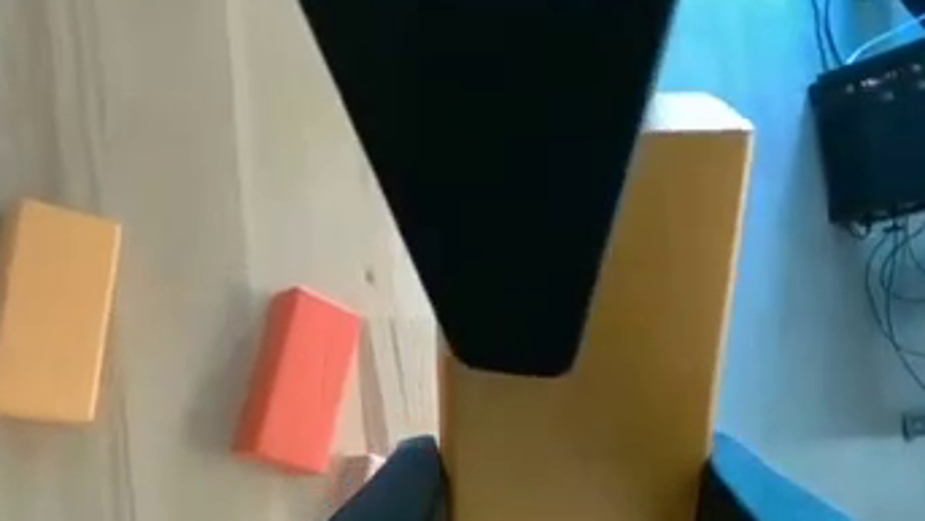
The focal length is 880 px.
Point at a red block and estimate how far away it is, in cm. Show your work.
Position in the image: (284, 435)
Edge pixels: (278, 466), (320, 296)
Apparent span = sqrt((320 - 278)^2 + (466 - 296)^2) = 175 px
True span ≈ 6.1 cm
Depth = focal length * true span / apparent span = 880 * 6.1 / 175 = 30.7 cm
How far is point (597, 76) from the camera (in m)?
0.06
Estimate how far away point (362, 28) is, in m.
0.06
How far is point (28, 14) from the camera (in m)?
0.27
